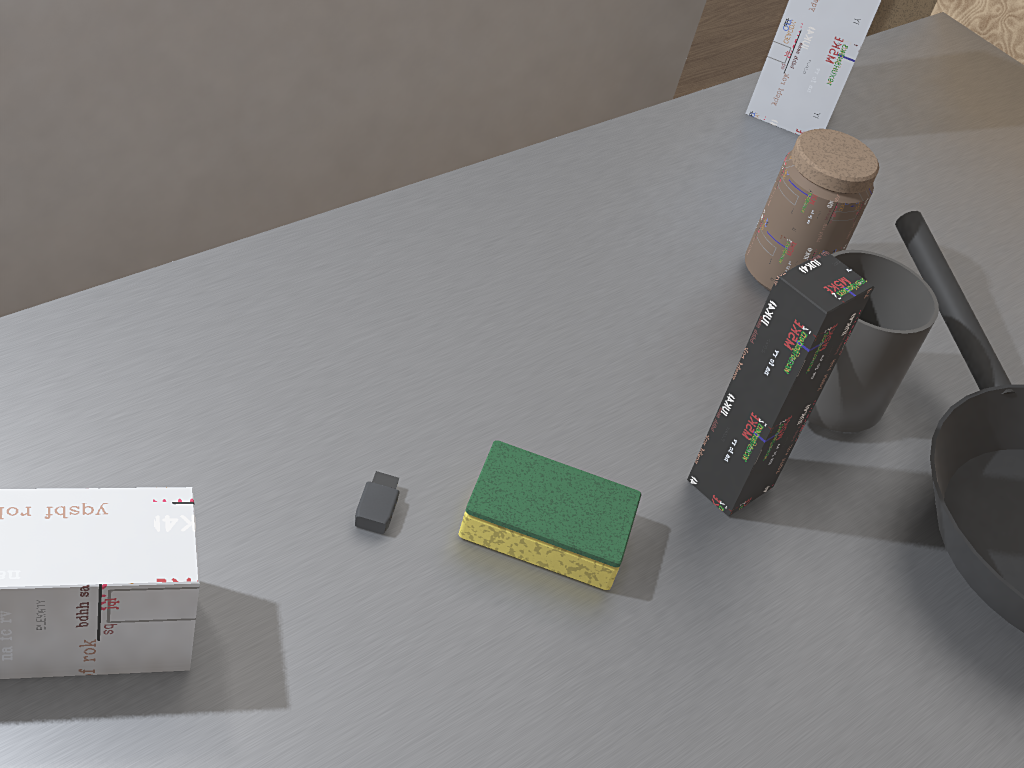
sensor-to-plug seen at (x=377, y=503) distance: 89.9 centimeters.
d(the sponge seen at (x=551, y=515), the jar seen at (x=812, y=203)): 35.3 centimeters.
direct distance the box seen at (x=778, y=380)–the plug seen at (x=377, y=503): 25.7 centimeters.
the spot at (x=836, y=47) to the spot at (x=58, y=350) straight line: 71.7 centimeters.
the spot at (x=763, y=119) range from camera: 134.3 centimeters.
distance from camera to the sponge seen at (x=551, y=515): 89.9 centimeters.
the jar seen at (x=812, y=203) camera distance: 109.3 centimeters.
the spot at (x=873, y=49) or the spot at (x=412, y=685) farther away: The spot at (x=873, y=49).
